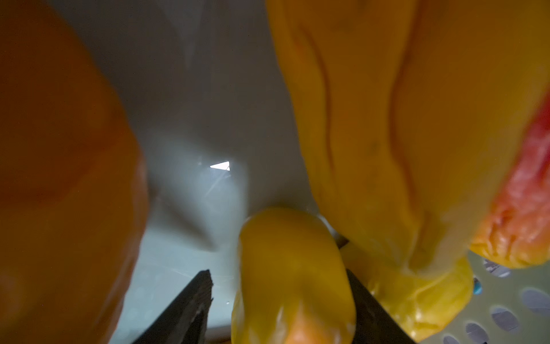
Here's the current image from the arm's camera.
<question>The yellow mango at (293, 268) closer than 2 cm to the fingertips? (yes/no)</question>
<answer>no</answer>
